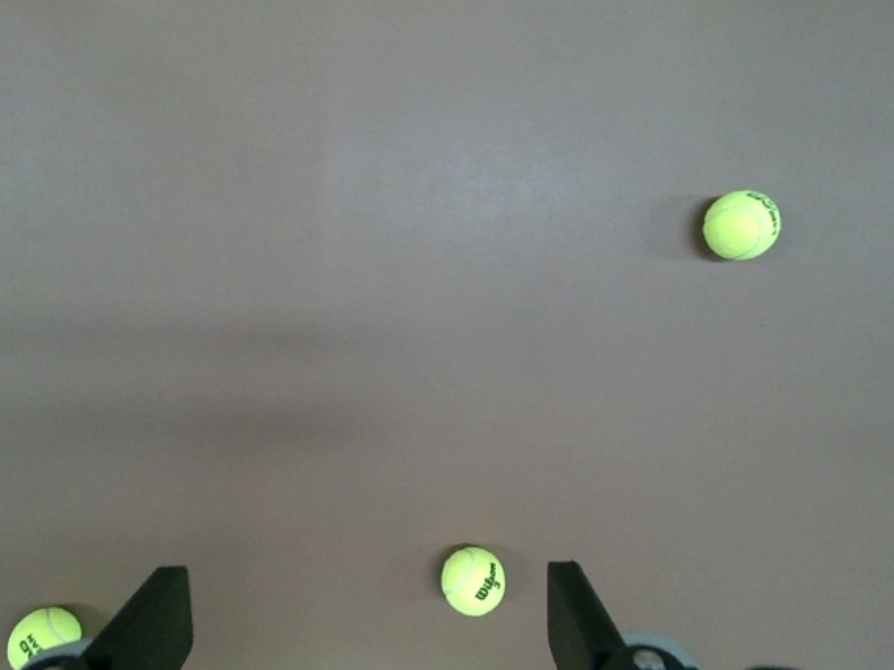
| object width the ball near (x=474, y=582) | 6.6 cm |
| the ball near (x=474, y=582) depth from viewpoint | 62.8 cm |
